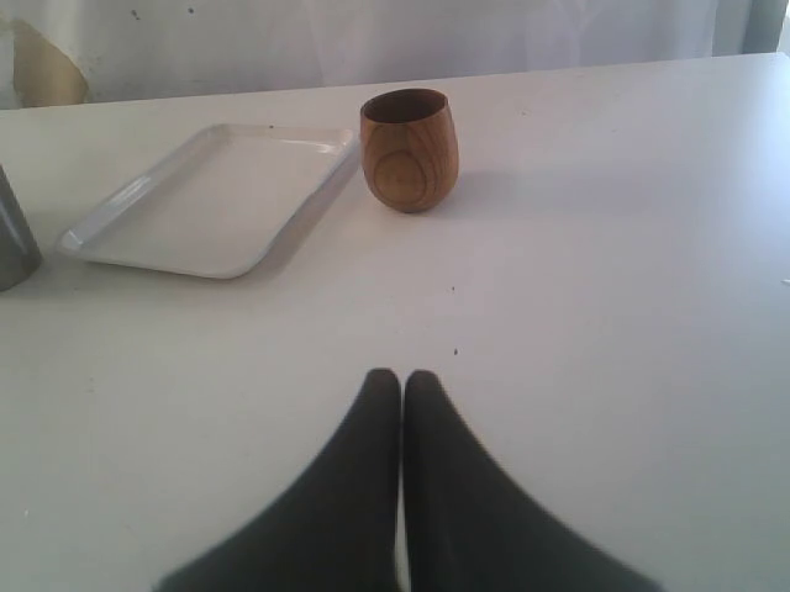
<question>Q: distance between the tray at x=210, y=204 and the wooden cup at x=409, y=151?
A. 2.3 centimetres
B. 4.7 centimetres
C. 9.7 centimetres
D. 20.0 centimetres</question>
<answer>D</answer>
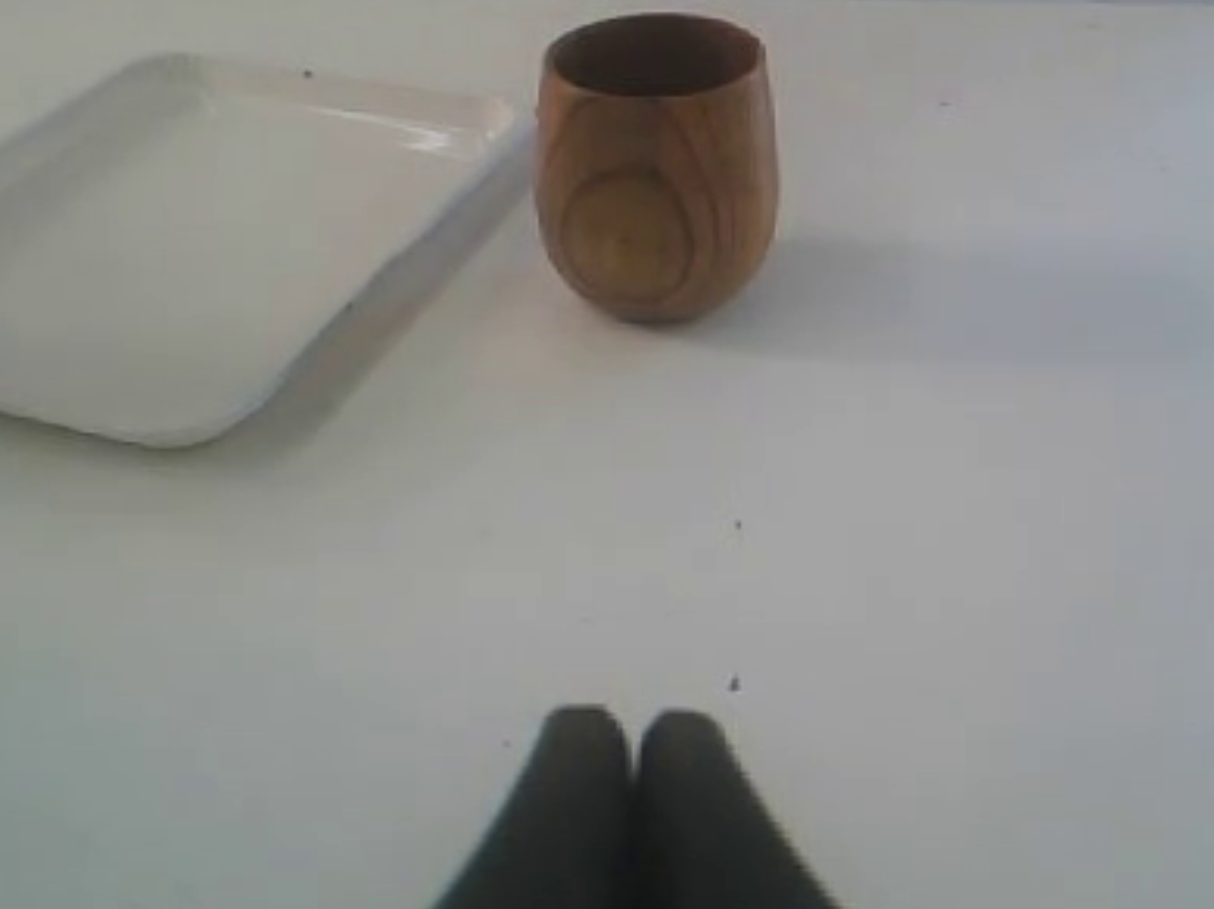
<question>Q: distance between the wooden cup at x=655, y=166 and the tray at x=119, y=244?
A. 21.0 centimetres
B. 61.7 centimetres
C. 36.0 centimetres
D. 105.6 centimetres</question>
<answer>A</answer>
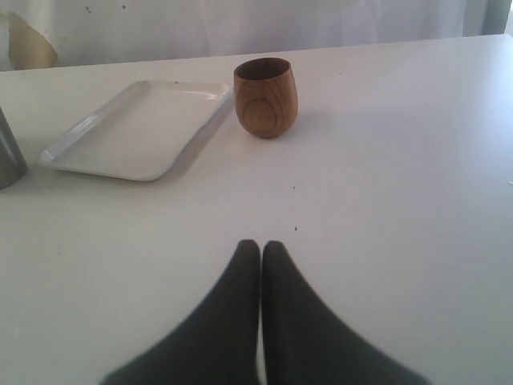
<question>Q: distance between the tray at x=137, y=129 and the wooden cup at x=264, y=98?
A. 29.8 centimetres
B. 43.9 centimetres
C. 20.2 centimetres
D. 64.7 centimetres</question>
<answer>C</answer>
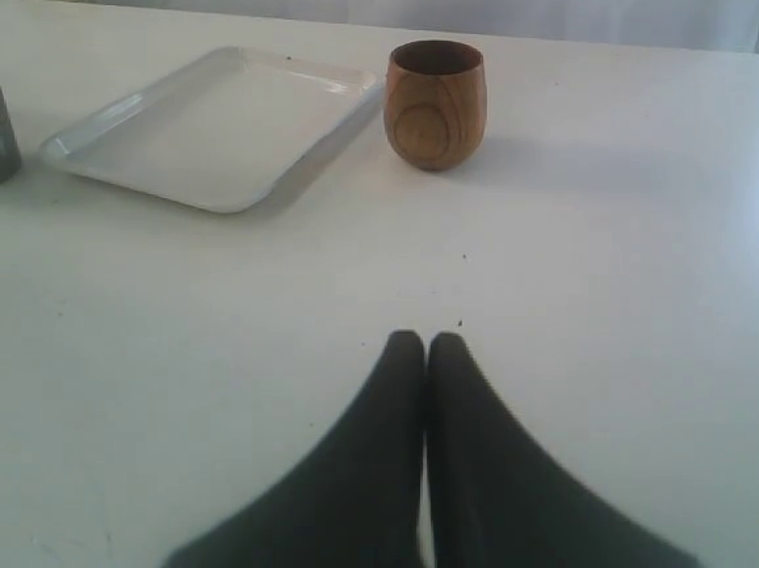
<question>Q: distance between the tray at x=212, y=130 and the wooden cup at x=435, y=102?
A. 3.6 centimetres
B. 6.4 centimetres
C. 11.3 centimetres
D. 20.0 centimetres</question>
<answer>D</answer>
